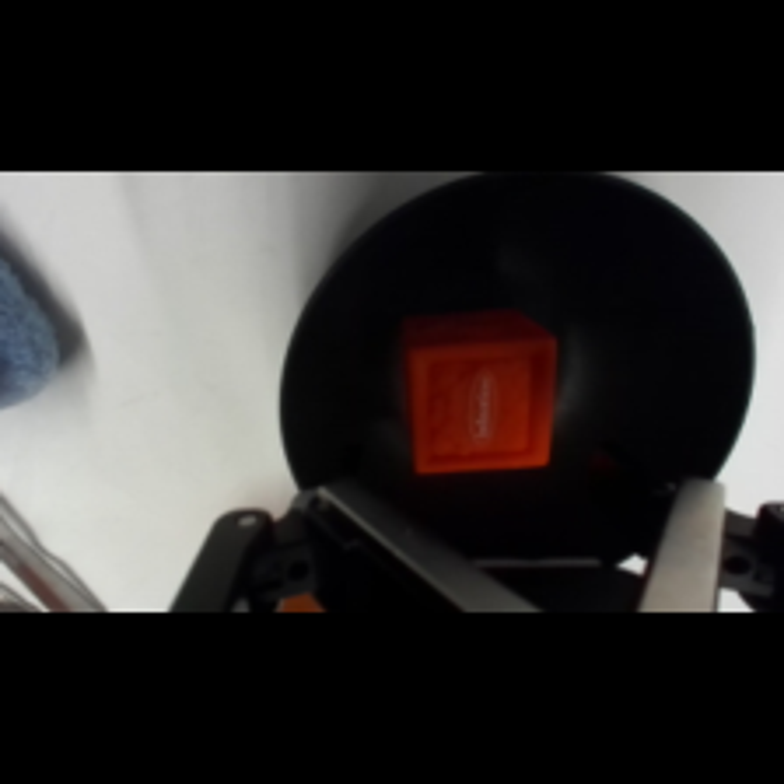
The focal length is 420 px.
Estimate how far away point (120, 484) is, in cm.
22.8
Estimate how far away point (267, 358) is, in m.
0.20
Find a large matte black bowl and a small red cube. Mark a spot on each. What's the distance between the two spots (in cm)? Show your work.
Large matte black bowl: pixel (351, 316), depth ~ 17.4 cm
Small red cube: pixel (477, 393), depth ~ 16.5 cm
Offset across the image ~ 5.9 cm
Depth offset = 17.4 - 16.5 = 0.9 cm
Straight-line distance = sqrt(offset across the image**2 + depth offset**2) = sqrt(5.9**2 + 0.9**2) = 6.0 cm
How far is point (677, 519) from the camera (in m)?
0.09
